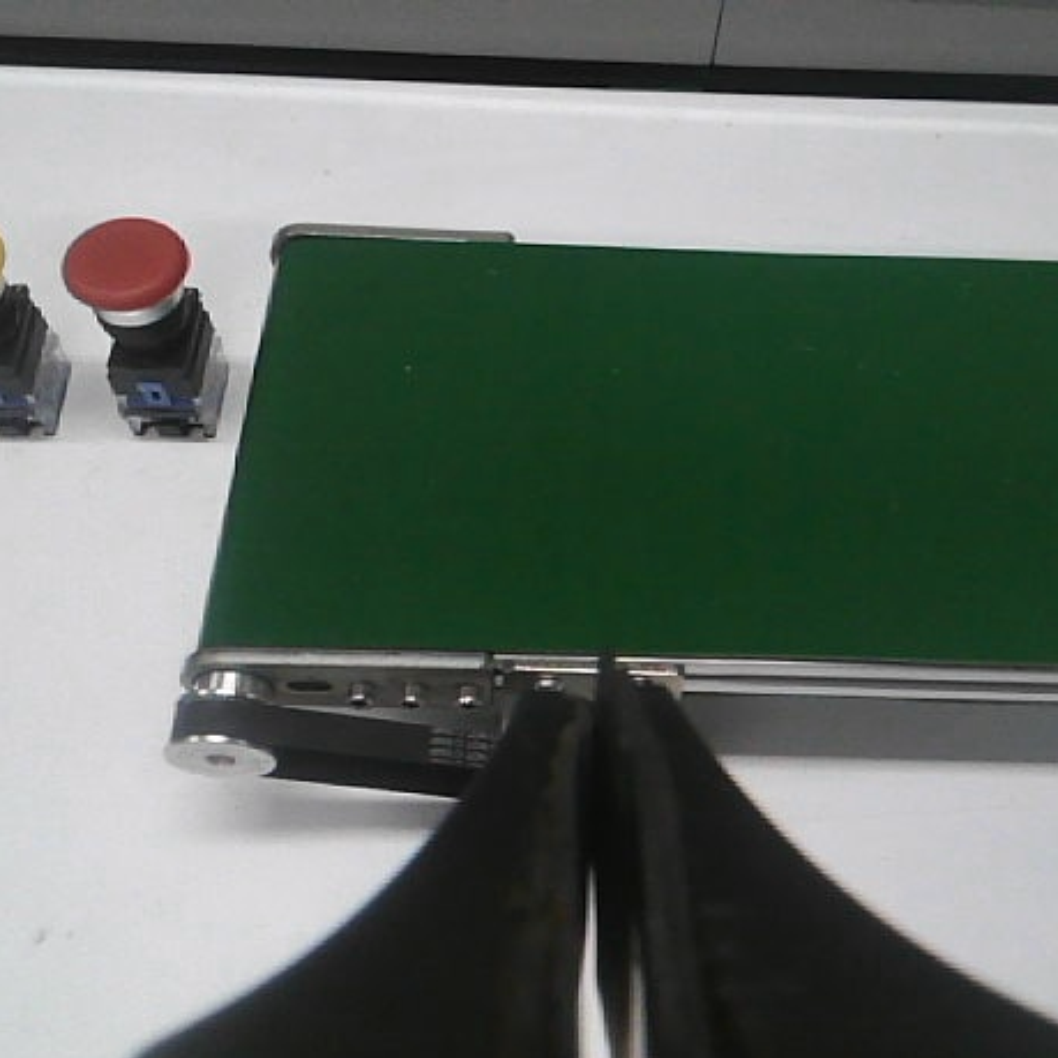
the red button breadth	3.7 centimeters
